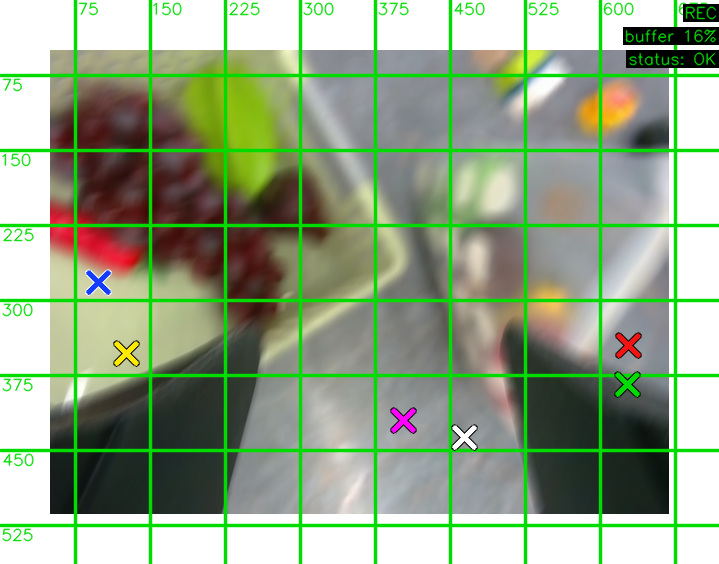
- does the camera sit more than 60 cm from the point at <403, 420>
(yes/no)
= no
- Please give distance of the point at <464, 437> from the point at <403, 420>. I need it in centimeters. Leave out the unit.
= 6
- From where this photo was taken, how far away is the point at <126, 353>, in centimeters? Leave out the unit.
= 29
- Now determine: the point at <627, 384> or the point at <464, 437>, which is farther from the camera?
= point at <464, 437>
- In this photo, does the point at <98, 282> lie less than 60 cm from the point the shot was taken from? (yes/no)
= yes
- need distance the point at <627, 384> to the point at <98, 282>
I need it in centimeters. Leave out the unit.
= 31
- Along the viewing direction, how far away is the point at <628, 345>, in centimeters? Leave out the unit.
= 47
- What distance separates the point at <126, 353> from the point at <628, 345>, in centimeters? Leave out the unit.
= 50
